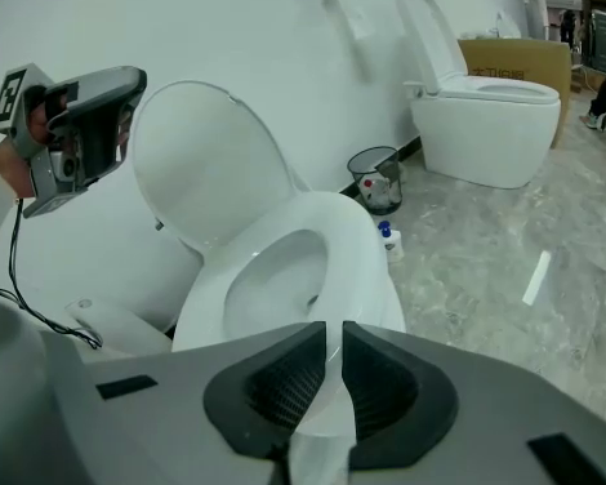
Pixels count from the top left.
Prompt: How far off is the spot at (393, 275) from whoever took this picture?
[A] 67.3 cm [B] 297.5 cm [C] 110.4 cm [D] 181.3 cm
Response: A

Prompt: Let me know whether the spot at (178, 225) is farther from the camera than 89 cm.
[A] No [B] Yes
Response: A

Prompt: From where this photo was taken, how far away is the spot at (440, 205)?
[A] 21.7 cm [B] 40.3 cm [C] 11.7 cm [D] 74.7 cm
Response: D

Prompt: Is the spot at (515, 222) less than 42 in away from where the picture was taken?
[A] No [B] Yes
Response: B

